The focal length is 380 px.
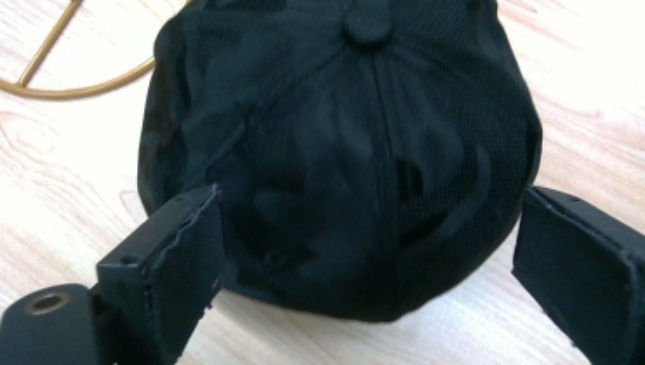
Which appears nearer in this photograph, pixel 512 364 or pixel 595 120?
pixel 512 364

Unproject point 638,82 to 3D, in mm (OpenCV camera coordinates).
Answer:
(242, -76, 276)

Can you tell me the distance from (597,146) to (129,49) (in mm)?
337

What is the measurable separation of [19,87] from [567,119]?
0.38 meters

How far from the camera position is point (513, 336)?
0.22 metres

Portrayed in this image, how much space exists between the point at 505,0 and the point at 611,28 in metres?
0.09

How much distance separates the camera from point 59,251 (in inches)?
8.90

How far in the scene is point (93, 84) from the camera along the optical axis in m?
0.26

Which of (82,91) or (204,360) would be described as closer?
(204,360)

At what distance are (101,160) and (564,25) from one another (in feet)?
1.16

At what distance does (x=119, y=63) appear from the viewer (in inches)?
10.45

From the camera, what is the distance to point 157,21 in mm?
277

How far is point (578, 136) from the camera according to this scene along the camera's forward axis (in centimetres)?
25.9

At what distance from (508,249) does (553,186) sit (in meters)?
0.06

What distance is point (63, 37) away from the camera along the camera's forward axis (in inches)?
10.69

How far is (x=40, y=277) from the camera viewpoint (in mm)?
221

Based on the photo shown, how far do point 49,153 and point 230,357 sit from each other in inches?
6.73

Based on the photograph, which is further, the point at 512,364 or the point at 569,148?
the point at 569,148

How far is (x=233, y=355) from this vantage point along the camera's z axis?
8.27 inches

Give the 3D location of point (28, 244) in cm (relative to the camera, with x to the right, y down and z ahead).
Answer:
(-17.1, 3.6, 22.7)

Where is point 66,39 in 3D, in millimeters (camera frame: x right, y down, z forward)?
(-179, -101, 271)
